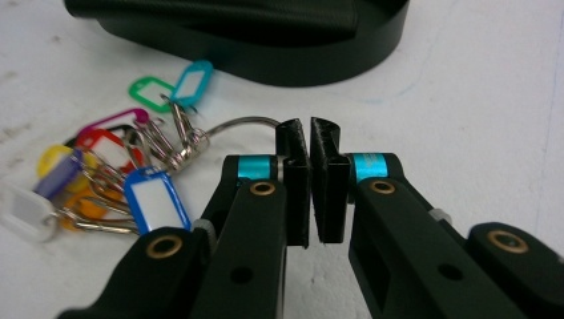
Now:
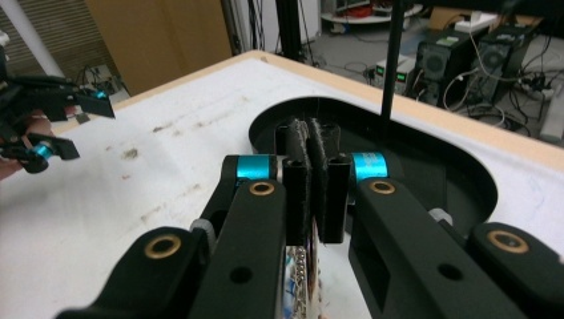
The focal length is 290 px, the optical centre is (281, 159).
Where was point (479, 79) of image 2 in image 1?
out of view
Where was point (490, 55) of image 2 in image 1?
out of view
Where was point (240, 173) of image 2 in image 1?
moved
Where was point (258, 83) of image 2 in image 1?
out of view
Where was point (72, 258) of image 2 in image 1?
out of view
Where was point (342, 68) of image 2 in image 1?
out of view
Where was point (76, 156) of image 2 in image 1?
out of view
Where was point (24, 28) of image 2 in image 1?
out of view
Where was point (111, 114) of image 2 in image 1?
out of view
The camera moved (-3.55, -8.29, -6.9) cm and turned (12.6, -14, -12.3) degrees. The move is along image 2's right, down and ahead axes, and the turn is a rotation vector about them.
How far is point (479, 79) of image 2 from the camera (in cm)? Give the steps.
Match in image 1: out of view, so can't triangulate
Estimated depth ≈ 146.6 cm
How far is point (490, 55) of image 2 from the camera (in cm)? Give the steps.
Match in image 1: out of view, so can't triangulate
Estimated depth ≈ 140.1 cm
